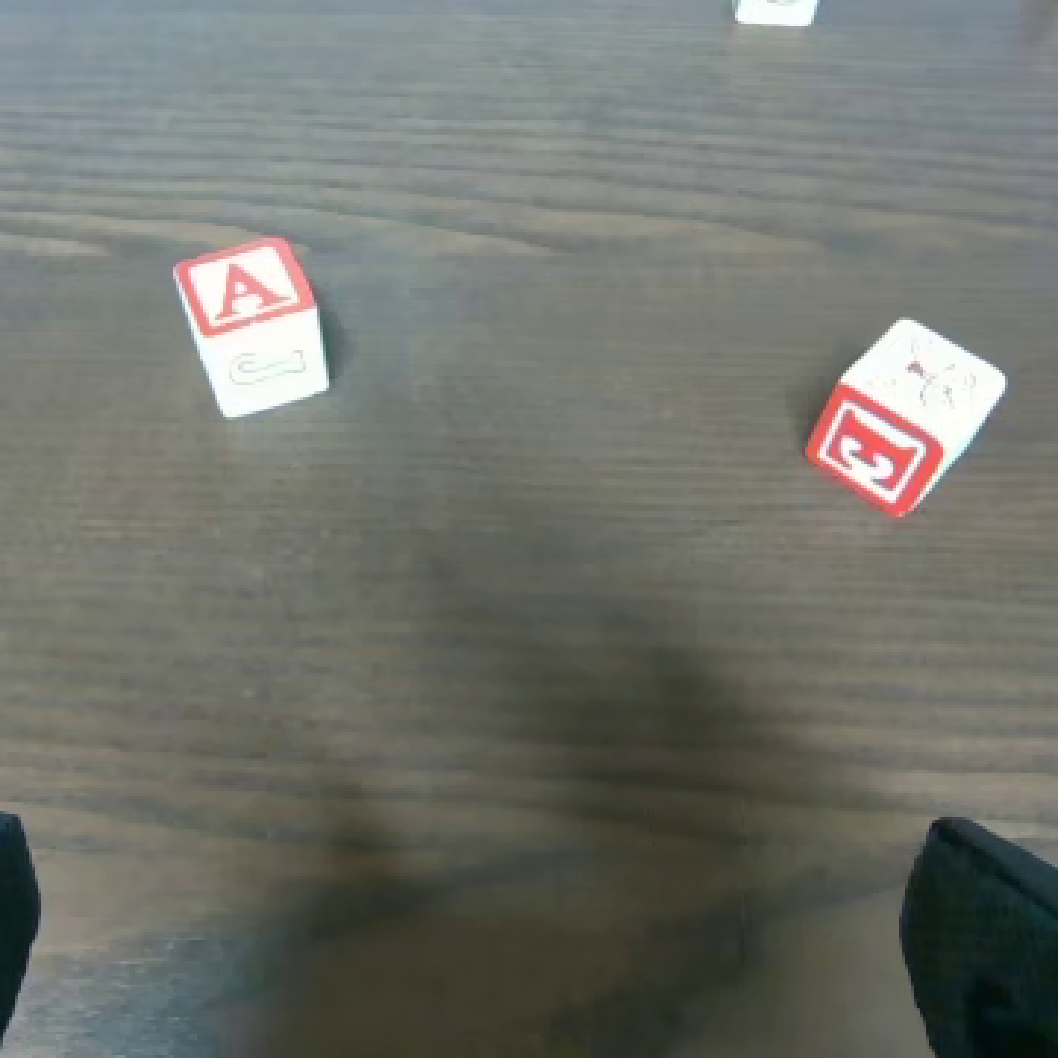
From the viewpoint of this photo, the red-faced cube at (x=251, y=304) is 9 in away.
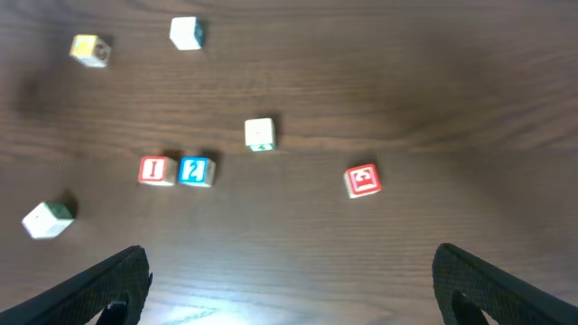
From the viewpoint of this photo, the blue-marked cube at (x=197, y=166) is 13 in away.
